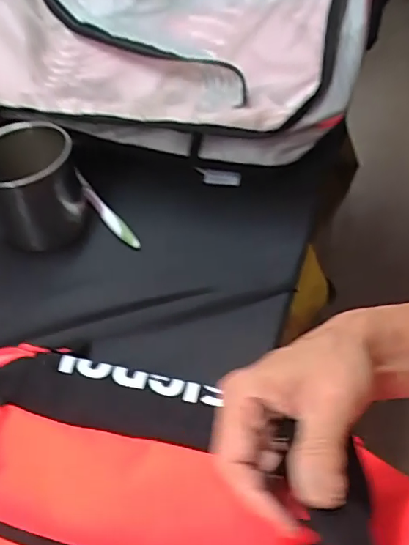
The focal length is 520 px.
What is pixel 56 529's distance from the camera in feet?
1.08

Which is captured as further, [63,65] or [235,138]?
[63,65]

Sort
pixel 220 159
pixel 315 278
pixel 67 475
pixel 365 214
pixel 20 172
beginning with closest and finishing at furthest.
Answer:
pixel 67 475 → pixel 20 172 → pixel 220 159 → pixel 315 278 → pixel 365 214

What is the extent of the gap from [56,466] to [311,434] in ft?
0.67

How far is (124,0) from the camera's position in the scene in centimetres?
72.8

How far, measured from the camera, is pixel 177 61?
61.2 centimetres

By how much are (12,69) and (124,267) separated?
270 mm

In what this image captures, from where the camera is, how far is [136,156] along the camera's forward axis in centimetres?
61.5

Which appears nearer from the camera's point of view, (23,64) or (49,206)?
(49,206)

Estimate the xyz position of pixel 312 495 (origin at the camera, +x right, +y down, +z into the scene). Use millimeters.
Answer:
(48, 100, 226)

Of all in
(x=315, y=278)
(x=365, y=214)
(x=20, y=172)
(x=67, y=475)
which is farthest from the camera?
(x=365, y=214)

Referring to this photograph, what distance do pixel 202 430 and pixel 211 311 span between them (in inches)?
5.10

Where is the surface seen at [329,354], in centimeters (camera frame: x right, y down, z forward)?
(6.7, 4.5, 28.2)

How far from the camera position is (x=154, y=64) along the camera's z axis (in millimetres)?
626

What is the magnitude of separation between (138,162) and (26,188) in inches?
5.92

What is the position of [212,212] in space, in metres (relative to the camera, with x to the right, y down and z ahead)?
(0.008, -0.064, 0.594)

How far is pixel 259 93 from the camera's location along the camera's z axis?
1.822 feet

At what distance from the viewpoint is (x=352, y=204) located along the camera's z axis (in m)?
1.58

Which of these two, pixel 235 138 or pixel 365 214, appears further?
pixel 365 214

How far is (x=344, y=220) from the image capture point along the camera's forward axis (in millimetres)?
1551

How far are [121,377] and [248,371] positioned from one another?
0.16 metres

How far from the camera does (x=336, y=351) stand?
0.28 metres

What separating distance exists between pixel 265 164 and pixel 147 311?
8.51 inches
